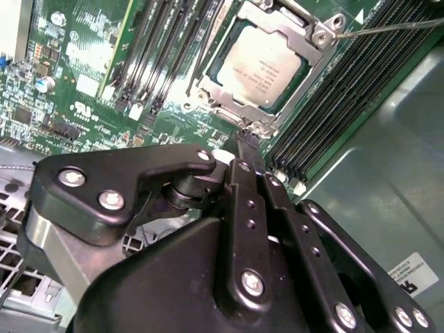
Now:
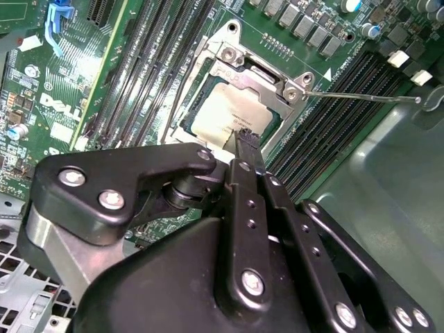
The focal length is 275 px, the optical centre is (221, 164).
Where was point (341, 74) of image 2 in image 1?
[374, 16]
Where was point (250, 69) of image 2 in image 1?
[279, 10]
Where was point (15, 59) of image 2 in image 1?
[41, 6]
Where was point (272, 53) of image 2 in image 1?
out of view
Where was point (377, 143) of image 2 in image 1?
[409, 93]
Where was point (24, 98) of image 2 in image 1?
[51, 48]
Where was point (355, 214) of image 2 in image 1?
[386, 162]
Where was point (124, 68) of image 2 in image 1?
[151, 12]
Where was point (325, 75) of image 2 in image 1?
[356, 18]
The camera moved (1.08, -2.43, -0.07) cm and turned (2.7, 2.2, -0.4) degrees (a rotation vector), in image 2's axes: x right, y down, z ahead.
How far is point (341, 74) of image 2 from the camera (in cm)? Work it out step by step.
In image 1: (374, 16)
Lens distortion: small
With the camera's turn undone = (374, 16) rotated by (-2.7, -2.2, 0.4) degrees = (358, 36)
Shift in y = 36 - 74 = -38 px
Pixels from centre = 36 - 164 = -128 px
Depth = (focal length × move down - pixels from centre × move ahead) / shift = (275 × (-2.43) - (-128) × (-0.07)) / (-38) = (-668.25 - 8.96) / (-38) = -677.21 / (-38) = 17.8 cm
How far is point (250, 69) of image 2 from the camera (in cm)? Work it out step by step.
In image 1: (279, 10)
Lens distortion: small
With the camera's turn undone = (279, 10) rotated by (-2.7, -2.2, 0.4) degrees = (268, 28)
Shift in y = 28 - 69 = -41 px
Pixels from centre = 28 - 164 = -136 px
Depth = (focal length × move down - pixels from centre × move ahead) / shift = (275 × (-2.43) - (-136) × (-0.07)) / (-41) = (-668.25 - 9.52) / (-41) = -677.77 / (-41) = 16.5 cm
